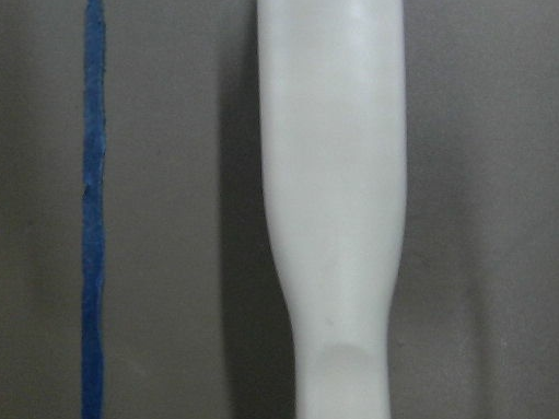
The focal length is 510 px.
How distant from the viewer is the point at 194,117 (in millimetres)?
219

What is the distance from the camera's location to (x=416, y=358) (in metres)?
0.214

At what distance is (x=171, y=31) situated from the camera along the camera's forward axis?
0.219 m

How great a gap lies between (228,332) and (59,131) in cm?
11.4

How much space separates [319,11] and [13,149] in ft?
0.535

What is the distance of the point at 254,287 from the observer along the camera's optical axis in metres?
0.219

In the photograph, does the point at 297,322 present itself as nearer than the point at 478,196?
Yes

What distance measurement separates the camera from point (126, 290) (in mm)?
222

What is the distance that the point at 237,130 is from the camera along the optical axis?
0.218m

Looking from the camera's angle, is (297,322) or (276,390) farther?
(276,390)

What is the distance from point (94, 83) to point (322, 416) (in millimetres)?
170

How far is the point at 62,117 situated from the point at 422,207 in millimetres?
161

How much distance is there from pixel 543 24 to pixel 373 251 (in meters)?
0.151

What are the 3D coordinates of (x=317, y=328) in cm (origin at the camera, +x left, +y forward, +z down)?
(-0.9, 12.4, 2.9)

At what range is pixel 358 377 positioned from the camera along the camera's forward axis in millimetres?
122

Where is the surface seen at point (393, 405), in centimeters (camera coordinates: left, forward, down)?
(-4.8, 21.5, 8.2)

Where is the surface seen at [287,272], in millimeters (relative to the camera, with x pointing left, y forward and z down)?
(-2, 128, 16)

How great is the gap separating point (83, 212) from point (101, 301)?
0.039 meters

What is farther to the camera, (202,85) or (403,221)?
(202,85)

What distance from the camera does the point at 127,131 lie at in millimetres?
221

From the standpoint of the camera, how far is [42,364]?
22.4 centimetres
